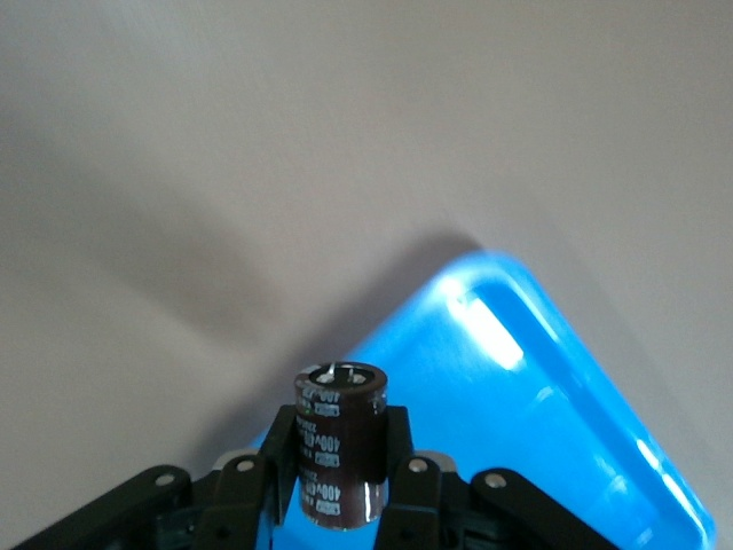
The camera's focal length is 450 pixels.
### How far is the dark electrolytic capacitor @ (338, 440) located from point (670, 52)? Roughly is fine. Don't use digits.
Twelve inches

### Find the distance between point (554, 54) and point (38, 334). Roughly is fine. Don't use digits.
Twelve inches

### How far is the dark electrolytic capacitor @ (338, 440) from me, looking through this camera? Roughly is fine. Don't use digits.
Five inches

### what depth is point (242, 528) at
Roughly is fine. Don't use digits.
Three inches

### please estimate depth for point (38, 334)
Roughly is fine. Don't use digits.
Nine inches

### Which is nearer to us in this shot, point (465, 524) or point (670, 52)?
Point (465, 524)

### How far is point (267, 345) from point (465, 524)? Roughly is fine. Don't use digits.
Seven inches

### From this vantage point, how far off is point (267, 345)? Roughly is fine. Don't use digits.
Ten inches

